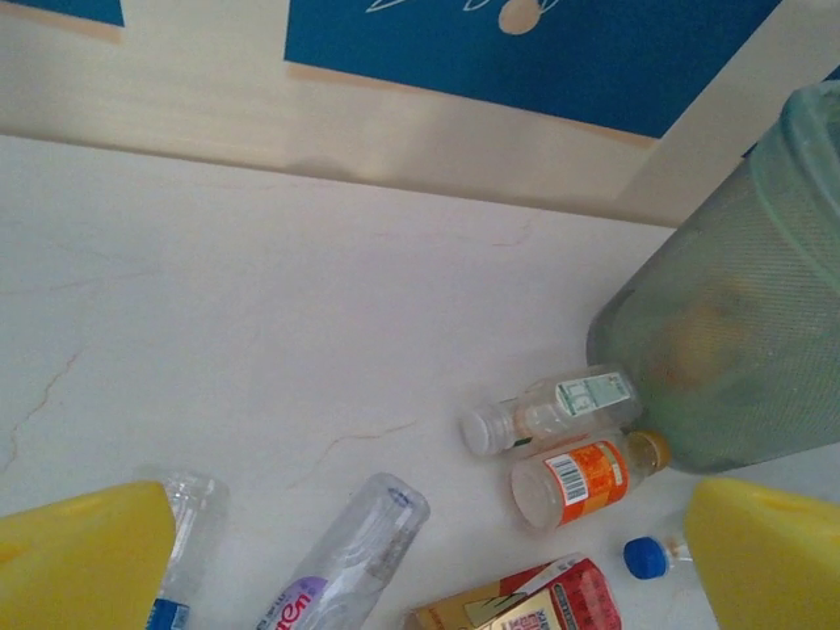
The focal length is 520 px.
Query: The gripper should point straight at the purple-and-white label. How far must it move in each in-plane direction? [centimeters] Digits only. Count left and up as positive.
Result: 8.0, -22.0
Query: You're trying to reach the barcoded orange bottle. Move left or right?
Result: right
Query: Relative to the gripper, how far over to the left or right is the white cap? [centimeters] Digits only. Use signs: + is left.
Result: -5.2
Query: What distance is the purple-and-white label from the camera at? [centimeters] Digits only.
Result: 30.7
